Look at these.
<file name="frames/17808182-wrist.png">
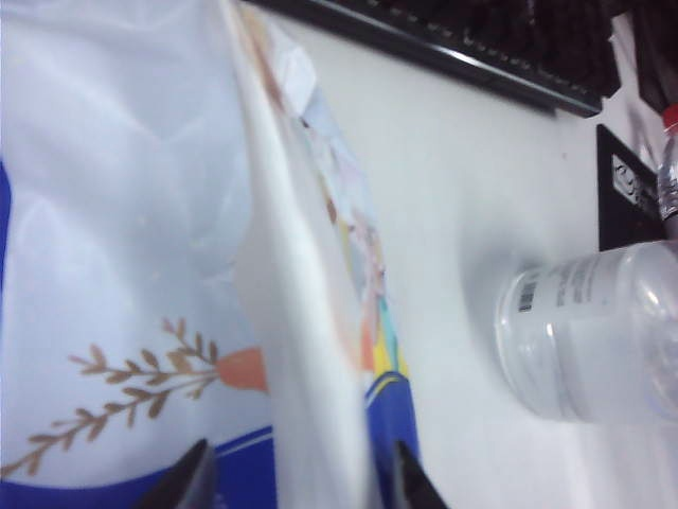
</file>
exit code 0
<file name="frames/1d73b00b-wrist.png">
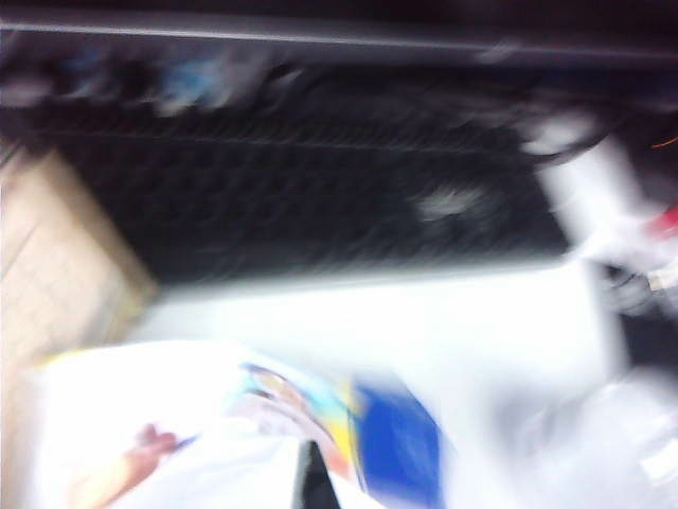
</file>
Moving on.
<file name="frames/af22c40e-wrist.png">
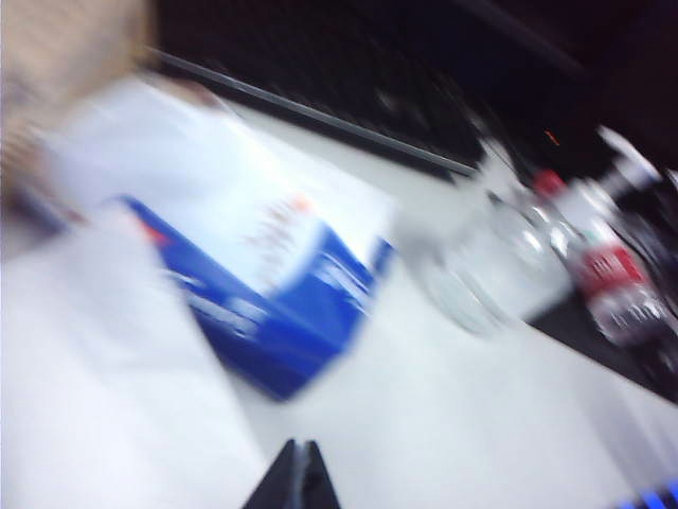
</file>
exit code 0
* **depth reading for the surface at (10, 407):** 16.9 cm
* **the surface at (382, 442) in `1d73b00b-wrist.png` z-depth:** 29.8 cm
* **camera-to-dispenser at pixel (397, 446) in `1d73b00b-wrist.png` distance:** 30.0 cm
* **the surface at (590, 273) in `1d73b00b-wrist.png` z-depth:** 46.3 cm
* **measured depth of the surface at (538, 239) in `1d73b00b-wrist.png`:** 39.7 cm
